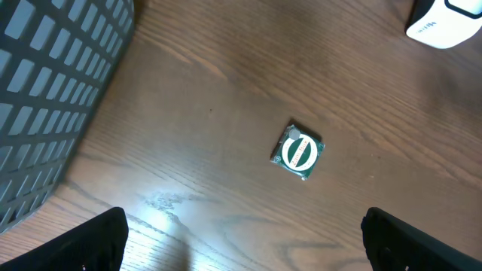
### Determine whether the green packet is narrower than 4 cm. True or false?
False

### If you stretched a string from the green packet @ (298, 150) straight to the round white logo @ (291, 162), how long would it be?
About 2.2 cm

### Which object, the grey slatted basket or the round white logo, has more distance to the camera?
The round white logo

